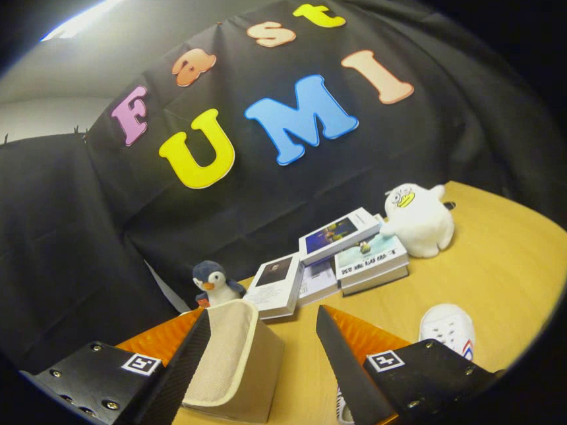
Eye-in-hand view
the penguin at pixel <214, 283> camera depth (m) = 0.58
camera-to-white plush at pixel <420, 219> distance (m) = 0.41
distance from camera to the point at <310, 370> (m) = 0.30
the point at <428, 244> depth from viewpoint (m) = 0.41
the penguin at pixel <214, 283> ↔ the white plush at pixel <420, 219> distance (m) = 0.58
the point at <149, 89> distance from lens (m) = 0.76
